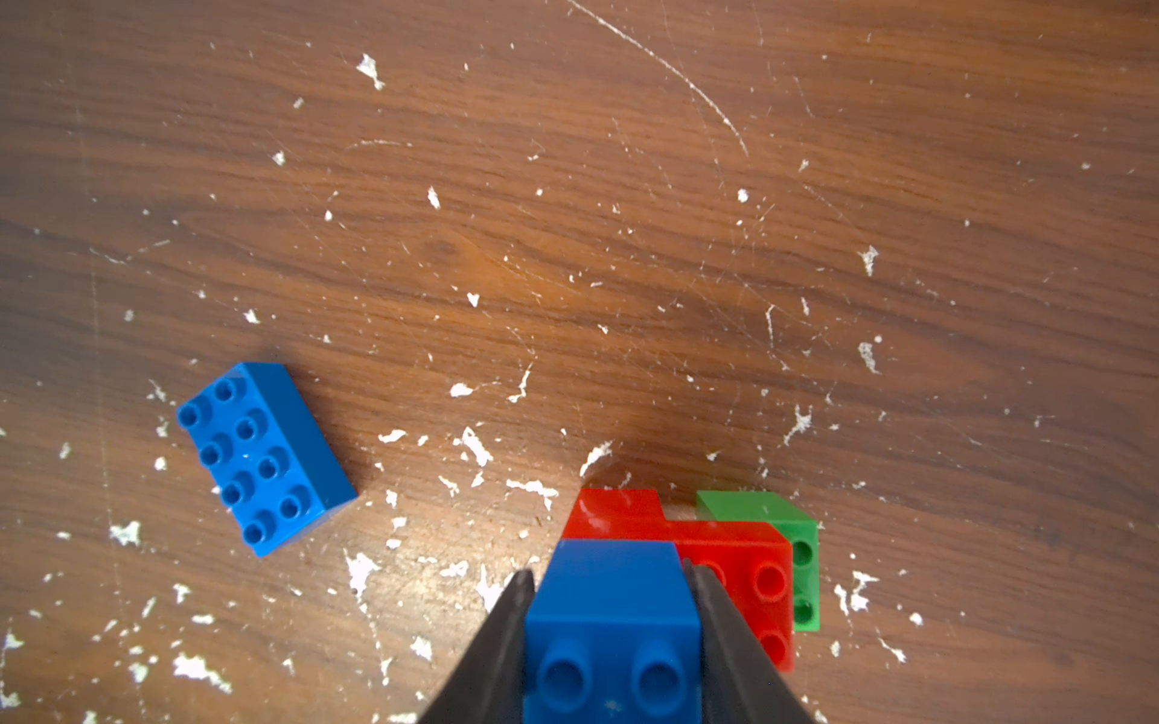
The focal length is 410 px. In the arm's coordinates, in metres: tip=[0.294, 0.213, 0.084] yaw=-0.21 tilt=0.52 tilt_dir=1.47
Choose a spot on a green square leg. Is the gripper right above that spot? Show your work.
Green square leg: pixel (746, 506)
Where the gripper would land: (600, 596)
Offset right in the picture: about 0.049 m
Offset up in the picture: about 0.006 m
Picture right, in the arm's axes = (cos(yaw), sin(yaw)) = (cos(-0.21), sin(-0.21)) = (0.978, -0.208)
Picture up, in the arm's axes = (-sin(yaw), cos(yaw)) = (0.208, 0.978)
Move = offset right * picture right + offset up * picture up = 0.049 * (0.978, -0.208) + 0.006 * (0.208, 0.978) = (0.049, -0.004) m
Goal = tip + move = (0.294, 0.213) + (0.049, -0.004) = (0.343, 0.209) m
Distance to move = sqrt(0.049^2 + (-0.004)^2) = 0.049 m
Lined up (within 0.02 m)? 0.049 >= 0.02, so no
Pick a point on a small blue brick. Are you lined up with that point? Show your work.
Small blue brick: pixel (263, 450)
Where the gripper would land: (600, 596)
Offset right in the picture: about -0.133 m
Offset up in the picture: about 0.022 m
Picture right, in the arm's axes = (cos(yaw), sin(yaw)) = (cos(-0.21), sin(-0.21)) = (0.978, -0.208)
Picture up, in the arm's axes = (-sin(yaw), cos(yaw)) = (0.208, 0.978)
Move = offset right * picture right + offset up * picture up = -0.133 * (0.978, -0.208) + 0.022 * (0.208, 0.978) = (-0.125, 0.049) m
Goal = tip + move = (0.294, 0.213) + (-0.125, 0.049) = (0.169, 0.262) m
Distance to move = sqrt((-0.125)^2 + 0.049^2) = 0.134 m
Lined up (within 0.02 m)? 0.134 >= 0.02, so no
